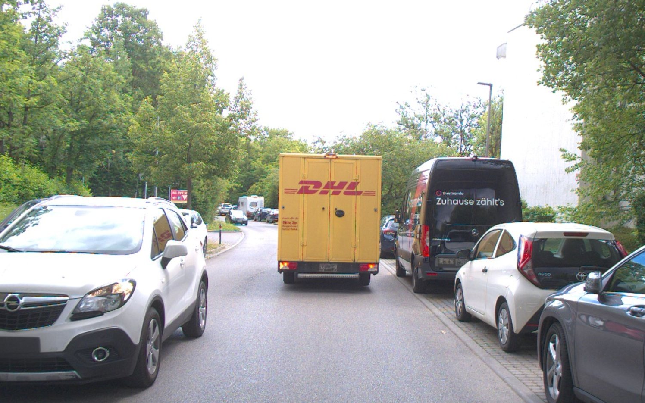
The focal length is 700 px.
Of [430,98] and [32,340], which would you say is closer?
[32,340]

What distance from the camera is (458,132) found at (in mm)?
61345

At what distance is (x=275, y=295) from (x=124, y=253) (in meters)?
6.81

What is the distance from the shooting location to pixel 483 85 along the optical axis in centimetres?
2537

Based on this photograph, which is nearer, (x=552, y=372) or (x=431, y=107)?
(x=552, y=372)

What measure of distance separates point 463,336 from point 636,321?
4.80 meters

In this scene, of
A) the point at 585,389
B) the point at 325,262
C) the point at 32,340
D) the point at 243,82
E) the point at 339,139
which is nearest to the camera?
the point at 585,389

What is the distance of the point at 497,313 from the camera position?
843cm

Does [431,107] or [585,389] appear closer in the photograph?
[585,389]

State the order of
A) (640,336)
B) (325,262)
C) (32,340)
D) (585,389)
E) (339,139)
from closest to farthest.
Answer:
(640,336) → (585,389) → (32,340) → (325,262) → (339,139)

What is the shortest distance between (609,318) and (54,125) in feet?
89.2

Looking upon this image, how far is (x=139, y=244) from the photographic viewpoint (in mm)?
7853

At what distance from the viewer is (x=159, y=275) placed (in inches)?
259

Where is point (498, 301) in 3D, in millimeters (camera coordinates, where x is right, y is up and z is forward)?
(2143, -1163, 8387)

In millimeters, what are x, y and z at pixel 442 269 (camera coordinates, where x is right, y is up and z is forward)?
(2213, -1195, 12751)

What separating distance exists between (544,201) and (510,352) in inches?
672

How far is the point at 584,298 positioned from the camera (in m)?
5.07

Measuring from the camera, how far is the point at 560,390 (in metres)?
5.50

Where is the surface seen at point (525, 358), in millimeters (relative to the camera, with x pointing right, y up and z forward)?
(2255, -1665, 7602)

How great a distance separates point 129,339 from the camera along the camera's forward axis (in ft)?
19.1

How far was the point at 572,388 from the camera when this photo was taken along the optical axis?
5289mm

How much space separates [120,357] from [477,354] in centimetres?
400

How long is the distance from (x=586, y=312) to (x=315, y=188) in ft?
29.9
